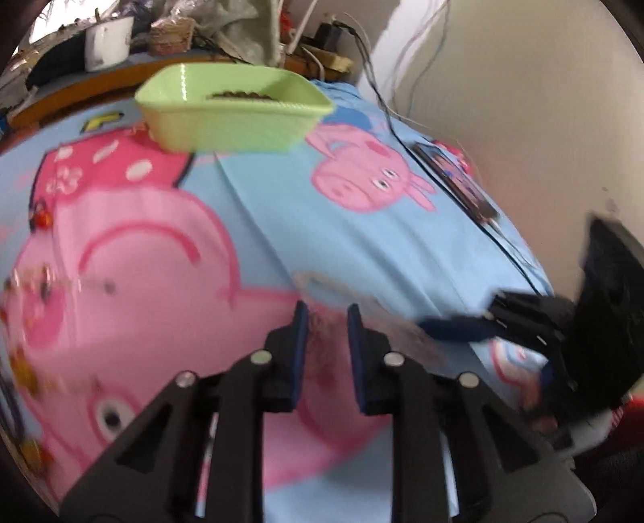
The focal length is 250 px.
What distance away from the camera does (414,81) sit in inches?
18.61

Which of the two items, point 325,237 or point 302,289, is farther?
point 325,237

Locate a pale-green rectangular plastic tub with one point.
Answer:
[226,129]

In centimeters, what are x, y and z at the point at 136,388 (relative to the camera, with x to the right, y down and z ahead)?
(-8.3, 5.9, 7.2)

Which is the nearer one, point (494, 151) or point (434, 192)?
point (434, 192)

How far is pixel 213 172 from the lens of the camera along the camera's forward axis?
0.164 metres

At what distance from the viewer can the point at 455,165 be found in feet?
1.179

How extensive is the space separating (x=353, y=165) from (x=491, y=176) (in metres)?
0.392

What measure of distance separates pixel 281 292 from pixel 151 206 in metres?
0.102

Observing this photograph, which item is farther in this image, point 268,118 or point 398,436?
point 268,118

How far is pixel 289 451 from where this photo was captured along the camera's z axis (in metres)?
0.081

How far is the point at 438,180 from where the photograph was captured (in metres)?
0.297

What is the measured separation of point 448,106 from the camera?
44.3 centimetres

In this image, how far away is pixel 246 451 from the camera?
42mm

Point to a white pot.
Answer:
(107,42)

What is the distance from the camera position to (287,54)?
383 millimetres

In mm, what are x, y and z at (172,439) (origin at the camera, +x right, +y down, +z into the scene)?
(-39, 47, 40)

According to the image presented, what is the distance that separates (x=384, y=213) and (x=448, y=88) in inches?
18.54

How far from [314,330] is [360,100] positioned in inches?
18.97
